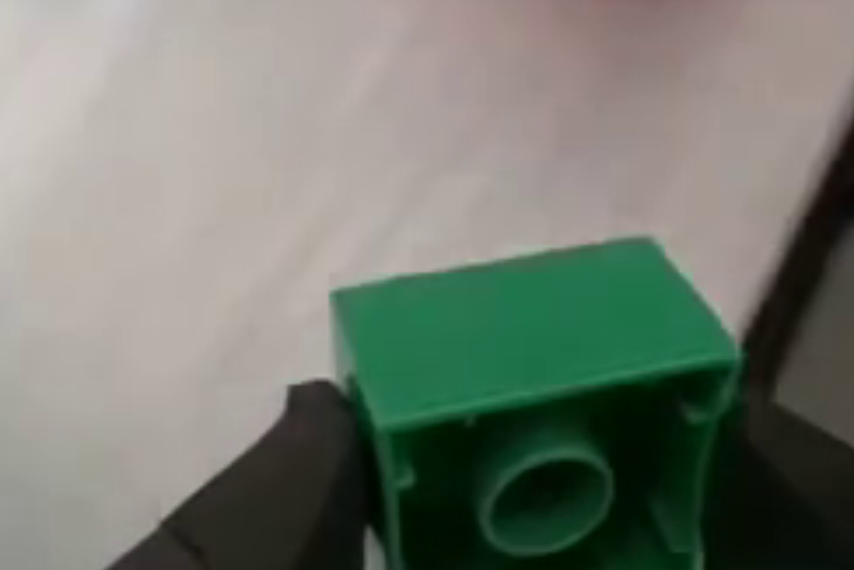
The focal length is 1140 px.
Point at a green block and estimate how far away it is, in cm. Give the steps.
Pixel: (537, 368)
Opposite edges: (380, 477), (718, 420)
Span in pixels = sqrt((718 - 380)**2 + (477 - 420)**2) = 343 px
True span ~ 2.9 cm
Distance from the camera = focal length * true span / span in pixels = 1140 * 2.9 / 343 = 9.6 cm
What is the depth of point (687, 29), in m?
0.288
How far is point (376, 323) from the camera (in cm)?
9.9
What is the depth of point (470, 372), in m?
0.092
